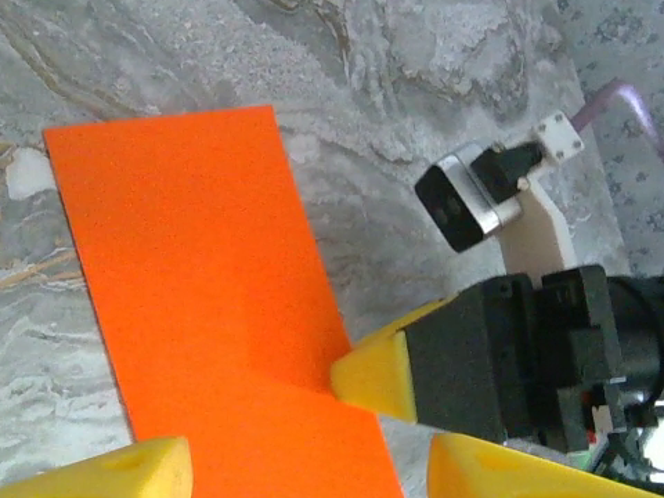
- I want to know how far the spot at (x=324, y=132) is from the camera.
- 29.2 cm or so.
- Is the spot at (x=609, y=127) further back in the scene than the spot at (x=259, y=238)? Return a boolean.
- true
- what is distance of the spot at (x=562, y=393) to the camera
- 19.6 cm or so.
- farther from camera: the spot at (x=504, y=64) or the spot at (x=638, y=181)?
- The spot at (x=638, y=181), I'd say.
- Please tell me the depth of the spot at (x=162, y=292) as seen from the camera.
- The depth is 20.6 cm.
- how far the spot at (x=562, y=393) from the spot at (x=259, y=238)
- Straight line: 13.6 cm.
